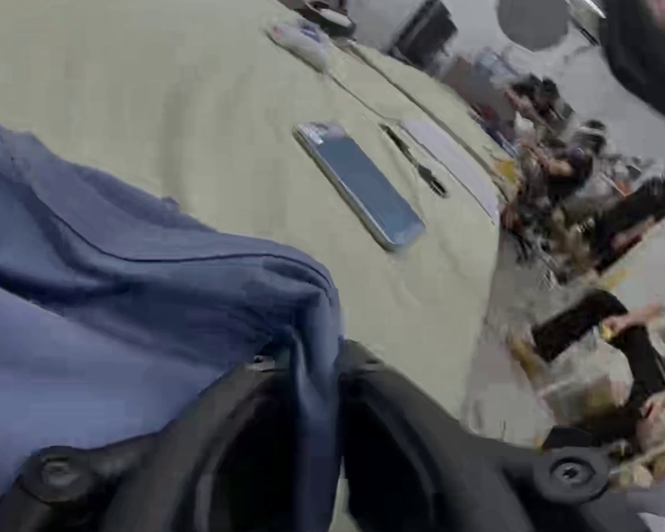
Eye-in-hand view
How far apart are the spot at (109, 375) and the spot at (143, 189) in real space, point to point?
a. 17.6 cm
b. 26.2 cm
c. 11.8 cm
c
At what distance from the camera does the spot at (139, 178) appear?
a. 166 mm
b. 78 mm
a
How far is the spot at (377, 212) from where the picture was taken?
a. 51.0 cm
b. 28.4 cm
b
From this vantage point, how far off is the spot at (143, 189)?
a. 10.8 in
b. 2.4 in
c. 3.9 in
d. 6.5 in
d
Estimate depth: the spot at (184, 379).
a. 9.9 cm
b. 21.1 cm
a
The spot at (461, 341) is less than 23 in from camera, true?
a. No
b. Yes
b
